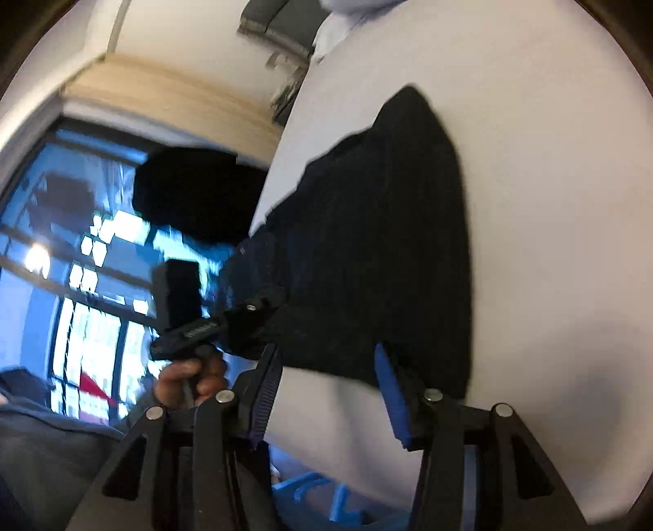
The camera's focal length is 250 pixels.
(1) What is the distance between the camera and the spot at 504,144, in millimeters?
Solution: That's 121 mm.
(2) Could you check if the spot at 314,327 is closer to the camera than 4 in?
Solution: no
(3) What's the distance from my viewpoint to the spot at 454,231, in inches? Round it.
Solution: I'd say 6 in.
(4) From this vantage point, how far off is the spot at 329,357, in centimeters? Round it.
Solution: It's about 20 cm away.
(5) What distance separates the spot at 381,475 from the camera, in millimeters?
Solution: About 127 mm from the camera.
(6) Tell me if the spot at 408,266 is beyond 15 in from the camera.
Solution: no
